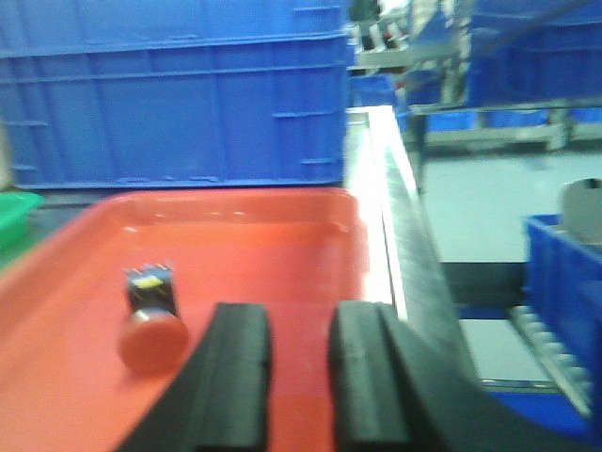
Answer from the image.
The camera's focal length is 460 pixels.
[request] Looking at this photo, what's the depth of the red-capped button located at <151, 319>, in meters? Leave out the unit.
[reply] 0.259
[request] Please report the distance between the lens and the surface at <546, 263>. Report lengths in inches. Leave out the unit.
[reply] 29.6
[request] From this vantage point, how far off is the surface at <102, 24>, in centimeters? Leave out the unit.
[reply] 48.7
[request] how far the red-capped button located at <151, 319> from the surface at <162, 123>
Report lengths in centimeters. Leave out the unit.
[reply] 31.7
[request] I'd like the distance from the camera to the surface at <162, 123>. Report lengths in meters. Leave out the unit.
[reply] 0.525
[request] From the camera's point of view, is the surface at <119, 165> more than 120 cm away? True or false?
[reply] false
